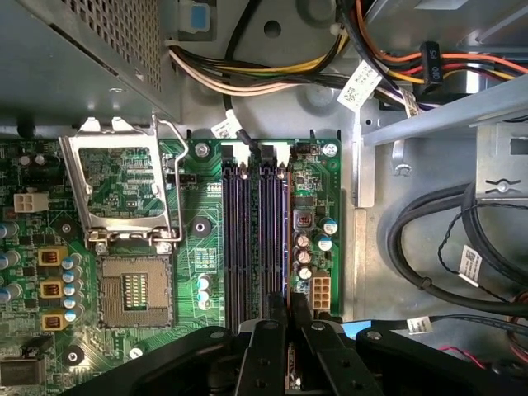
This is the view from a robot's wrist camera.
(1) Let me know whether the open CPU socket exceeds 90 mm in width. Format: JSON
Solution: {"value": false}
